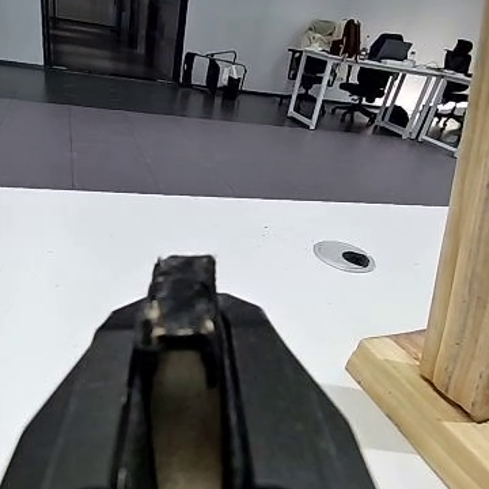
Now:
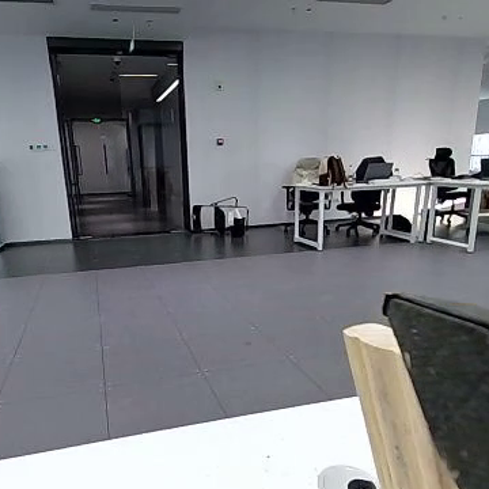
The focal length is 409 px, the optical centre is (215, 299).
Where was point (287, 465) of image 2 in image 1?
[285, 234]
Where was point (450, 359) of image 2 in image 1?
on the gripper
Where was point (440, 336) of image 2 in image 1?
on the gripper
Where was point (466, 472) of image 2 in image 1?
on the gripper
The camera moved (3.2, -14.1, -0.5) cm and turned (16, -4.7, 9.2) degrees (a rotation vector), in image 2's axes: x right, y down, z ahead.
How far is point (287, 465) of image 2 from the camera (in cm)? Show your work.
In image 1: (285, 234)
Lens distortion: small
Without the rotation = (285, 234) rotated by (-16, 4.7, -9.2) degrees = (317, 335)
Shift in y = 335 - 465 = -130 px
Pixels from centre = 335 - 299 = 36 px
Depth = (focal length * move down - pixels from centre * move ahead) / shift = (409 * (-14.1) - 36 * (-0.5)) / (-130) = (-5766.9 - (-18)) / (-130) = -5748.9 / (-130) = 44.2 cm
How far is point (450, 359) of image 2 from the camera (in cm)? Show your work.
In image 1: it moves with the camera, so can't triangulate
Estimated depth: about 7.3 cm
